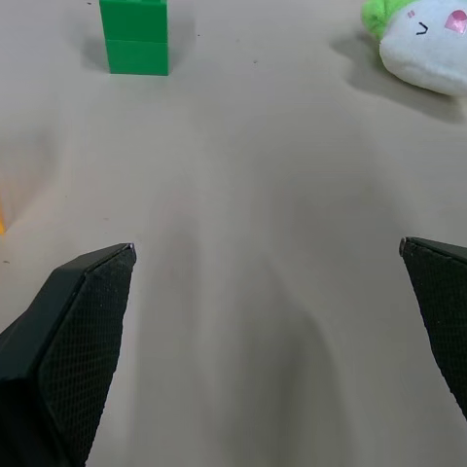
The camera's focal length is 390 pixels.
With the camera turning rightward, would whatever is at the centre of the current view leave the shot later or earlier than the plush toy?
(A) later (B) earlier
(B)
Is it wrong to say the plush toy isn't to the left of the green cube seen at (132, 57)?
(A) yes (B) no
(B)
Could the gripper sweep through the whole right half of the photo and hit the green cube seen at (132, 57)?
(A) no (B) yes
(A)
